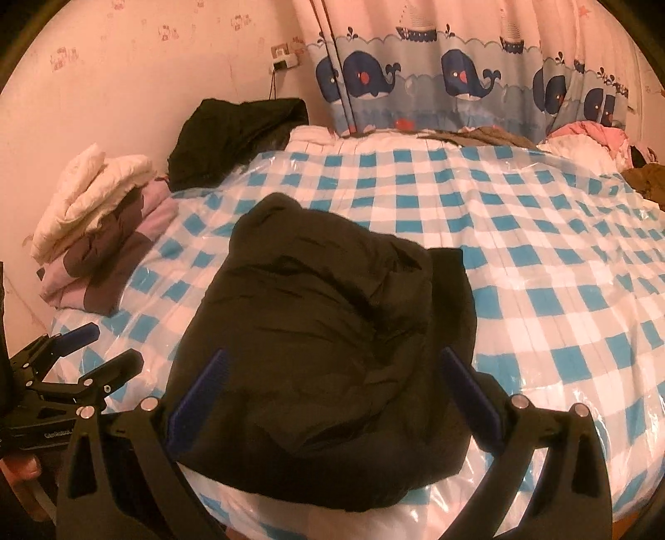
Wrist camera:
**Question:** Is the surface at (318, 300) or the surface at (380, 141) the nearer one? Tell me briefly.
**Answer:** The surface at (318, 300).

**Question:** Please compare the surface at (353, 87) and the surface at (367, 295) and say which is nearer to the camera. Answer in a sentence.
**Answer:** The surface at (367, 295) is the nearer one.

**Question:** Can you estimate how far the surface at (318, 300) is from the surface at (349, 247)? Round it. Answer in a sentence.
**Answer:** I'd say 0.06 meters.

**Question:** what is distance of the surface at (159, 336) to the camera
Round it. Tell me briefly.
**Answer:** Estimated at 0.35 meters.

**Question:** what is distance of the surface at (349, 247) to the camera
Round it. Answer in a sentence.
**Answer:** That's 0.24 meters.

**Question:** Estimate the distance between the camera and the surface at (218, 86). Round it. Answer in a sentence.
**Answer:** It's about 0.89 meters away.

